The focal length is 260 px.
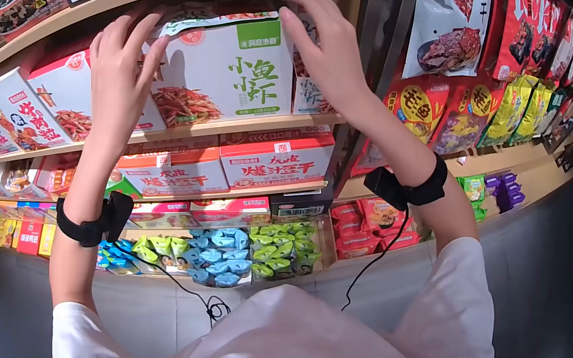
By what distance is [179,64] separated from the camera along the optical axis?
24.7cm

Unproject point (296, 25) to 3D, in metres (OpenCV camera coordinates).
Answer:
(0.013, -0.140, 0.206)

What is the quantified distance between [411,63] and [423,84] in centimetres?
16.3

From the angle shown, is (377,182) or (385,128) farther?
(377,182)

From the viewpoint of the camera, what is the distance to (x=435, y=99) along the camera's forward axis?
0.518 m

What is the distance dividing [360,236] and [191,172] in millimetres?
627

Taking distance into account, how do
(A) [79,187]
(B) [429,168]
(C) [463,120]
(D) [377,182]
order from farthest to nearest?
1. (C) [463,120]
2. (D) [377,182]
3. (B) [429,168]
4. (A) [79,187]

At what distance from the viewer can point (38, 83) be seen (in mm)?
202

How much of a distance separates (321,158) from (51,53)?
48.2 cm

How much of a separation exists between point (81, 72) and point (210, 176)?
0.297m

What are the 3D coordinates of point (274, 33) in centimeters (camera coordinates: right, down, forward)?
(-0.8, -15.1, 23.7)

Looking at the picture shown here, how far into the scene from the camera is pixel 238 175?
0.485 meters

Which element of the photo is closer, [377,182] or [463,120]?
[377,182]

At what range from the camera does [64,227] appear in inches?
7.95

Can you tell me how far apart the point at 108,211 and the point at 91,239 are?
44 mm

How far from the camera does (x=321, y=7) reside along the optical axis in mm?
192

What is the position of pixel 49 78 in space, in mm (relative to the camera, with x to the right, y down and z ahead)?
(-303, -124, 204)

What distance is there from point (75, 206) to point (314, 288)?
150.0cm

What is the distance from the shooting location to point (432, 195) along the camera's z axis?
0.829ft

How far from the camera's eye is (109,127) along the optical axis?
19.6cm

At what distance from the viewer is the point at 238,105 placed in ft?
1.059

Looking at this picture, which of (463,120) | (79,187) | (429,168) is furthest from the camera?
(463,120)
